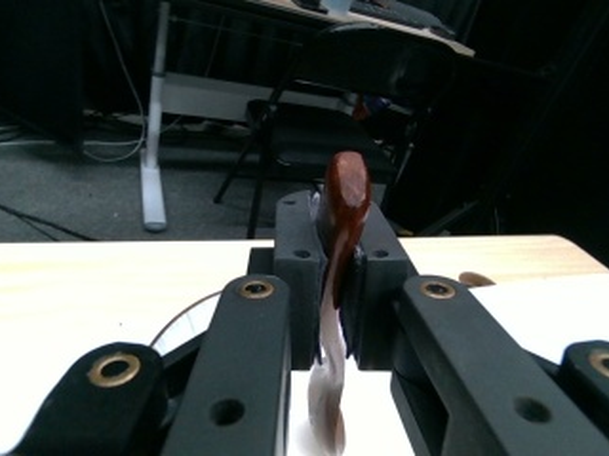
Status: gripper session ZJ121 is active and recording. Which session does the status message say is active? The active session is ZJ121.
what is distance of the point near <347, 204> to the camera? 0.084 m
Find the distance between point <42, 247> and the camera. 0.308 m
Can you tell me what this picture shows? A black gripper holds an upright, glossy reddish-brown object over a light wooden table, with a dark folding chair and a grey carpeted floor in the background.
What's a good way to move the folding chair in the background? Hold it firmly by the frame and keep your fingers clear of the folding joints.
